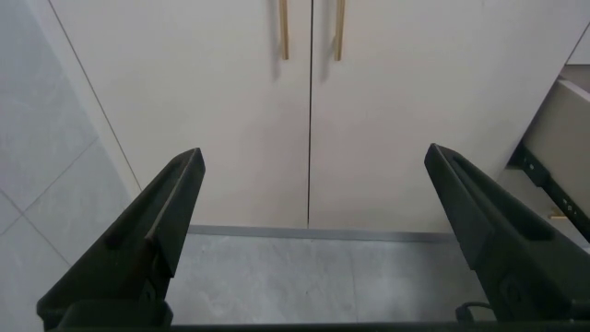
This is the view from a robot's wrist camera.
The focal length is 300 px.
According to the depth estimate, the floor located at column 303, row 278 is 31 inches from the camera.
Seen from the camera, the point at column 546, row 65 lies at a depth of 18 inches.
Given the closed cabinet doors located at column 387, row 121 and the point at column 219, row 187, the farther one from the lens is the point at column 219, row 187.
